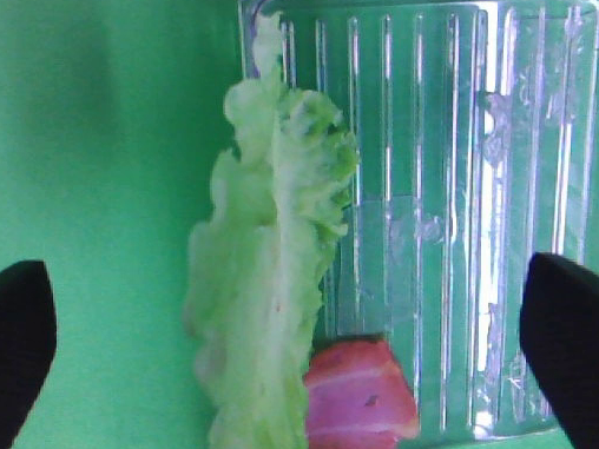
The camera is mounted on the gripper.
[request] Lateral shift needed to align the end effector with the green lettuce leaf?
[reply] left 0.2 inches
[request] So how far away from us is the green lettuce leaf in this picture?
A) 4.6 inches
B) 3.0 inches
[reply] A
